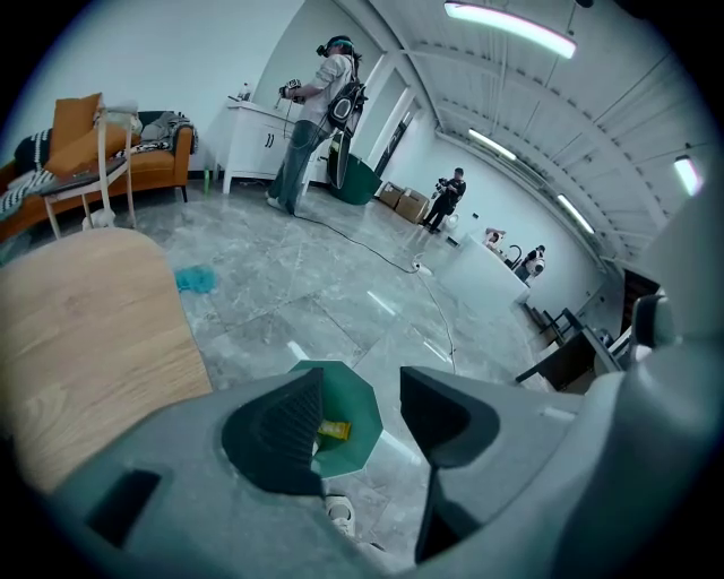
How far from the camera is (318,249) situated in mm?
1186

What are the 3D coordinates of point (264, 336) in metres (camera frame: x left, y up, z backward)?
(0.366, -0.205, -0.581)

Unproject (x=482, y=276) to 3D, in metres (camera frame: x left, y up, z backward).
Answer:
(-1.217, 0.059, -1.505)

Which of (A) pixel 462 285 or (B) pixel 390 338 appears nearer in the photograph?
(B) pixel 390 338

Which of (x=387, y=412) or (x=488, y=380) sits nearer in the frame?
(x=387, y=412)

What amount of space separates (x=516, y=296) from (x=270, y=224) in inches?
91.82

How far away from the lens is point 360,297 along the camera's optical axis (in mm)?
1003

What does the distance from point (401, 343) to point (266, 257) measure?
0.883m

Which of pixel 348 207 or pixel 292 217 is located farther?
pixel 348 207

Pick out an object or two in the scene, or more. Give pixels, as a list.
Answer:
- yellow wrapper (334,430)
- wooden tabletop (79,327)
- green trash bin (353,399)

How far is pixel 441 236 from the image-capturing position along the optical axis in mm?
4597

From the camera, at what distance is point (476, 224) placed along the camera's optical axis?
424.7cm

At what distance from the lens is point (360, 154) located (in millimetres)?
2879

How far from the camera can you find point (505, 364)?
117.7 cm

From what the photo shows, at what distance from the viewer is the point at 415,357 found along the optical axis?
2.751 feet

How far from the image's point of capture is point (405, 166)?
13.018ft

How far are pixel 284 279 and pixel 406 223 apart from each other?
3.185m

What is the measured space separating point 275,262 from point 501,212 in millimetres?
5505
